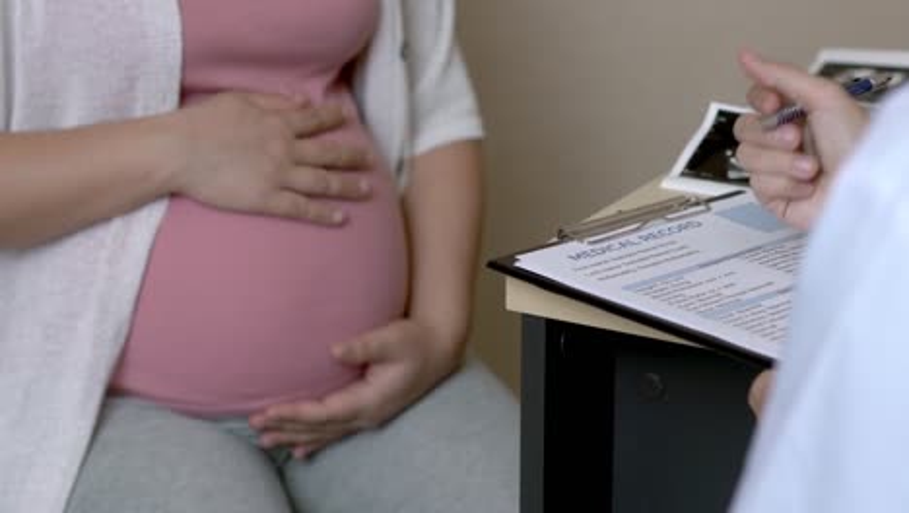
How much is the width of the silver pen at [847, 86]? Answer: 0.01 metres
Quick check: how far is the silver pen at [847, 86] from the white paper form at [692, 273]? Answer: 0.28 metres
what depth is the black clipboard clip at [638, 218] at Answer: 1.54 metres
